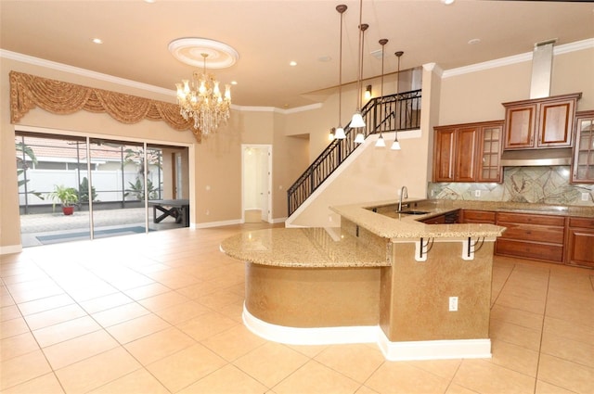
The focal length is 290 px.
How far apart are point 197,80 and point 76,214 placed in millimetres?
4026

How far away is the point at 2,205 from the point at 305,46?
599 cm

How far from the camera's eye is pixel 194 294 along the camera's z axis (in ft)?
11.9

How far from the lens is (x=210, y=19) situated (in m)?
3.96

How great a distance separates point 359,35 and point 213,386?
14.8 ft

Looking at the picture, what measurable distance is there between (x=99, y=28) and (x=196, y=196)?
4.45 metres

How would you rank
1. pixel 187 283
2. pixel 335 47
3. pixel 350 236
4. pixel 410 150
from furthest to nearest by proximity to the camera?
pixel 410 150, pixel 335 47, pixel 187 283, pixel 350 236

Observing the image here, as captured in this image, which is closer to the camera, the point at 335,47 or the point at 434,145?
the point at 335,47

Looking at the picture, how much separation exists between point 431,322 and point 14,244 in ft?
22.8

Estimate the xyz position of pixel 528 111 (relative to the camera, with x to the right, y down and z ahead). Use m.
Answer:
(3.84, -1.41, 4.81)

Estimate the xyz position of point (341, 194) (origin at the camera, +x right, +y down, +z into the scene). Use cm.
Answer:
(103, -6, 676)

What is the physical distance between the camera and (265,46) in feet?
15.7

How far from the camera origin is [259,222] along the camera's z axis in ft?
30.8

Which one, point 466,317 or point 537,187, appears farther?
point 537,187

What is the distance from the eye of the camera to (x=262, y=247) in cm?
273

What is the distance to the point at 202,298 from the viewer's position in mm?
3506

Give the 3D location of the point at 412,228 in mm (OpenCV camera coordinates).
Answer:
(934, 255, 2346)

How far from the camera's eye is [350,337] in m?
2.59

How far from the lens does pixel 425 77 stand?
5.65m

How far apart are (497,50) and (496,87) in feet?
2.43

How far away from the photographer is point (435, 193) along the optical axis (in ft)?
19.7

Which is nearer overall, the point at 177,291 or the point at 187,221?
the point at 177,291

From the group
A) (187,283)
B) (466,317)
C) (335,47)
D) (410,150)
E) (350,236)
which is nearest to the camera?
(466,317)
